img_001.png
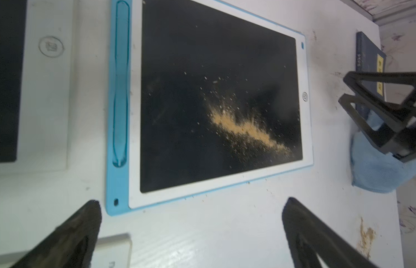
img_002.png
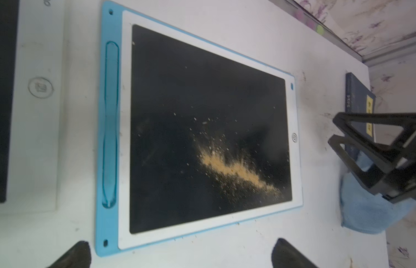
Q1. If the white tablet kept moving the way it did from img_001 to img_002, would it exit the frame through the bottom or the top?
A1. the bottom

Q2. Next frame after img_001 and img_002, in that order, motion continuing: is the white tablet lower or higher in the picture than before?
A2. lower

